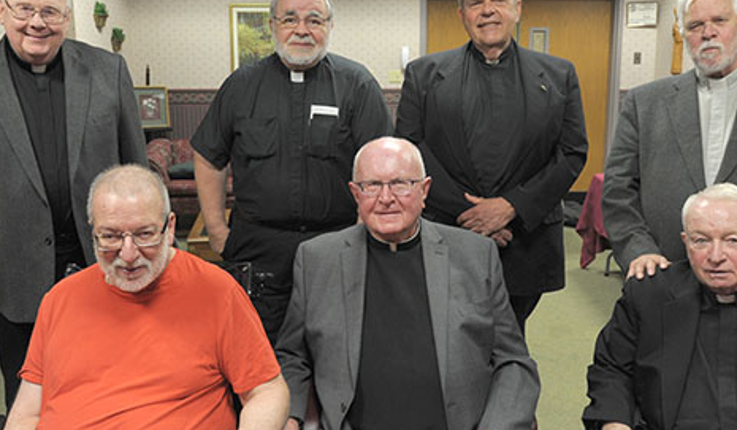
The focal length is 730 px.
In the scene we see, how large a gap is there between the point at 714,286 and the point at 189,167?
5.59 metres

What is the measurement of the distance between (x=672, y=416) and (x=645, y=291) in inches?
11.7

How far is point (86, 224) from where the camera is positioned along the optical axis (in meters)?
2.16

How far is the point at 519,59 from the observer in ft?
7.78

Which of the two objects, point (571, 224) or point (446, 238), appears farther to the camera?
point (571, 224)

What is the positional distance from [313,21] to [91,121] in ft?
2.46

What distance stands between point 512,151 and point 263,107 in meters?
0.82

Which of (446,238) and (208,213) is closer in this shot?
(446,238)

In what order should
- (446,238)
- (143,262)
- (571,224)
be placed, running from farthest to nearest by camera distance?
(571,224)
(446,238)
(143,262)

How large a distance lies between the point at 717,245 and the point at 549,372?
1.91 m

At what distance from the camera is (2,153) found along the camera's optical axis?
210 cm

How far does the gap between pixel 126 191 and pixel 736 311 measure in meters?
1.39

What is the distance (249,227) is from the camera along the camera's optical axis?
2.44m

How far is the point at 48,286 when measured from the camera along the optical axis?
2.15 meters

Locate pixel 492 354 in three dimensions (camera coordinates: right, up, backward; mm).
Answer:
(312, -352, -1814)

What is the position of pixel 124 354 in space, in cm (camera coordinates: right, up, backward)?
(-51, -29, -156)

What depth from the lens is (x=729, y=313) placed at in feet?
5.42

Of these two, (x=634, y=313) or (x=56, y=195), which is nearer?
(x=634, y=313)

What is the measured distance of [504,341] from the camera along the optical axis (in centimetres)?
180

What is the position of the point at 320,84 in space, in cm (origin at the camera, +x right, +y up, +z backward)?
(-16, 43, -243)

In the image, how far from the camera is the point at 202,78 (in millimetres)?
7641

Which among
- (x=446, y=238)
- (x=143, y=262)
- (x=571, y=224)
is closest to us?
(x=143, y=262)

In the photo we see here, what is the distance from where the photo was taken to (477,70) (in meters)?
2.37
